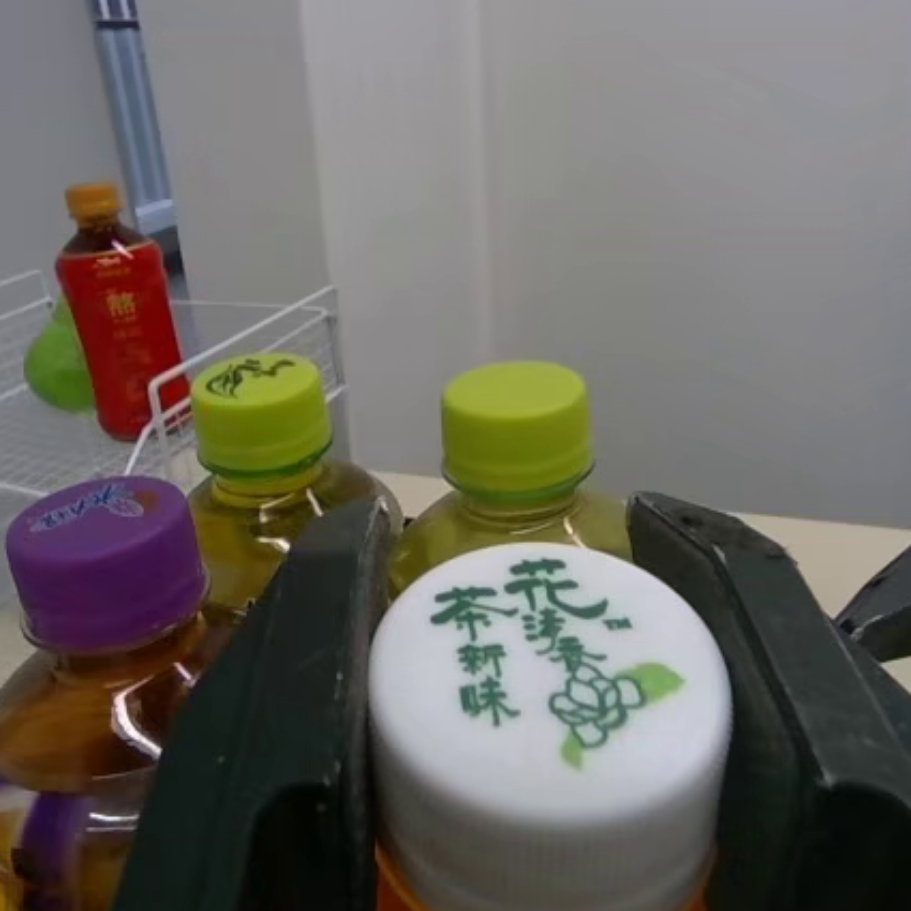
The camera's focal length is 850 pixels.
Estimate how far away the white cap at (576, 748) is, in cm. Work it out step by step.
True span ≈ 2.8 cm
Edges: (374, 748), (727, 748)
Span in pixels = 727 - 374 = 353 px
Depth = focal length * true span / span in pixels = 850 * 2.8 / 353 = 6.7 cm
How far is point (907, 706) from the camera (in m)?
0.06
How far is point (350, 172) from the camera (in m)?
0.89
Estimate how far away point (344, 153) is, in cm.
87.1
